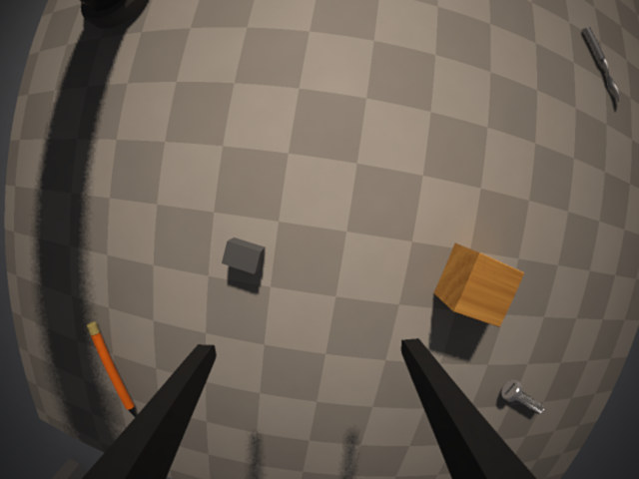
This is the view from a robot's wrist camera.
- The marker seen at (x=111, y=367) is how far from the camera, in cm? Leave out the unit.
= 26.2
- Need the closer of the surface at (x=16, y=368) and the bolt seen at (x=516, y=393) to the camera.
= bolt seen at (x=516, y=393)
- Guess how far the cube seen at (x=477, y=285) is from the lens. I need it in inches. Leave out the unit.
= 8.2
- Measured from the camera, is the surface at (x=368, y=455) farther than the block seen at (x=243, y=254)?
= Yep
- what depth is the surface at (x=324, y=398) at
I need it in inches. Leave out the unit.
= 10.7
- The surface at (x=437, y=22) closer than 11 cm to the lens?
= Nope
